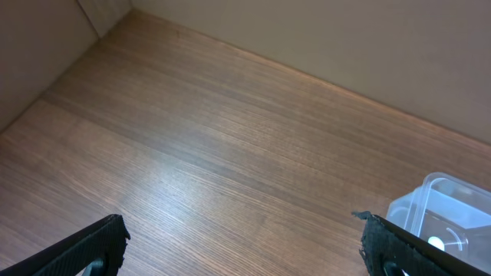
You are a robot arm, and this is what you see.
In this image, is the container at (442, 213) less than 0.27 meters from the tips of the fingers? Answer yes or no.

no

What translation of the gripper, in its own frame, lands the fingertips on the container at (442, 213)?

0.285 meters to the right, then 0.182 meters down, then 0.203 meters forward

